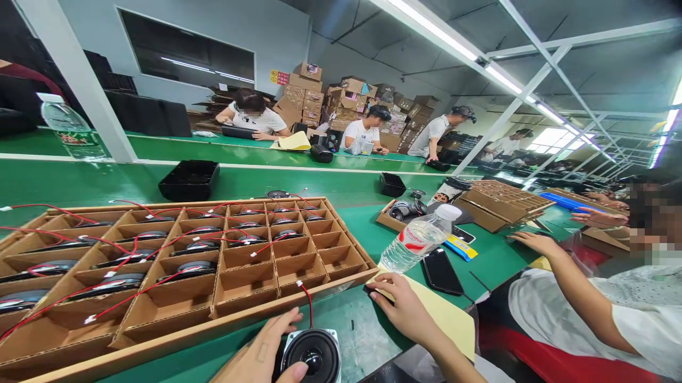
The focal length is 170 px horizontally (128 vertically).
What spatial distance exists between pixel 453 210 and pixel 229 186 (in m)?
0.735

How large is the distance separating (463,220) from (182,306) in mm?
702

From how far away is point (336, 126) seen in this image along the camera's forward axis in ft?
13.888

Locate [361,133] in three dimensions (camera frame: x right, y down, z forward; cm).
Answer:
(25.5, -93.9, 199.5)

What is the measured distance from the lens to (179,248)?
0.289 metres

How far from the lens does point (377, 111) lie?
5.800 ft

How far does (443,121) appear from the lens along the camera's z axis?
217.4cm

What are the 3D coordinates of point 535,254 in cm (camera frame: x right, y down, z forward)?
(70.5, 30.3, 59.8)

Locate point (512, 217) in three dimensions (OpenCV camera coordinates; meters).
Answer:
(0.640, 0.127, 0.615)

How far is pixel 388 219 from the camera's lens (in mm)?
504

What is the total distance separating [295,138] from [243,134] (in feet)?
1.397

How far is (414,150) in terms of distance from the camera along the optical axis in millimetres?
2635

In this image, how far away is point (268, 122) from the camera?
1.391m

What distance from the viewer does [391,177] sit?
87.5 centimetres

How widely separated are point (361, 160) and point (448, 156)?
1637 mm

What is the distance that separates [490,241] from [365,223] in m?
0.485

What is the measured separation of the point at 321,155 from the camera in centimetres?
98.8
